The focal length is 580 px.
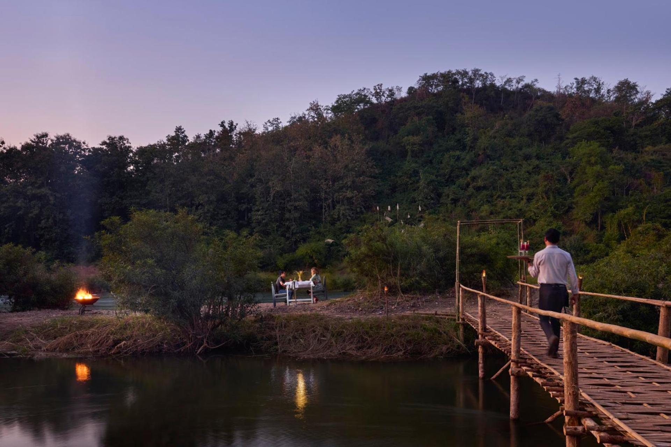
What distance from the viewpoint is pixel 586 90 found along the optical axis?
5134cm

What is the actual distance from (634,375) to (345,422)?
4.63 meters

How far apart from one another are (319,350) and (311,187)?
1021 inches

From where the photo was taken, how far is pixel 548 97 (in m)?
52.1

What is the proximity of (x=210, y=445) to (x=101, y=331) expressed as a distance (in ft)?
24.5

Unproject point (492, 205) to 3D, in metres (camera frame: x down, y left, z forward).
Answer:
(-1.12, -9.53, 35.38)

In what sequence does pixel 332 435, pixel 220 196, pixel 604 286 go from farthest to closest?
pixel 220 196, pixel 604 286, pixel 332 435

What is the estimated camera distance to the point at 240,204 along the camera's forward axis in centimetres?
3938

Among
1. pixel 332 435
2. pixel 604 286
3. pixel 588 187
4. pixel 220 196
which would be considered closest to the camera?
pixel 332 435

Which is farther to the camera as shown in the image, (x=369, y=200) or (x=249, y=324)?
(x=369, y=200)

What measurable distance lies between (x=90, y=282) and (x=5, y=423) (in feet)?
59.7

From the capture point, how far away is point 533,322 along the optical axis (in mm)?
11320

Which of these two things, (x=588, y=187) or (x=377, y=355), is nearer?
(x=377, y=355)

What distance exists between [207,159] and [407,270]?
29.4 meters

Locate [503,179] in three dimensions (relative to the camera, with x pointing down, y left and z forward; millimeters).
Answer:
(-2759, -10564, 36594)

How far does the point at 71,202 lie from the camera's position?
36094 mm

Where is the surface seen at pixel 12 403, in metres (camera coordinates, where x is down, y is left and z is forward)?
(3.36, 6.02, 10.83)

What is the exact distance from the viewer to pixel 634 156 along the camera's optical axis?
35.4 meters

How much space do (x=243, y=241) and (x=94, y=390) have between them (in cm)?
510

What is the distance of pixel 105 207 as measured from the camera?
3750cm

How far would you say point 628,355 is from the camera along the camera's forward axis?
25.2ft

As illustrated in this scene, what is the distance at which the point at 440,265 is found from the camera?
16.6m

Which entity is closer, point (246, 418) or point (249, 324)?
point (246, 418)
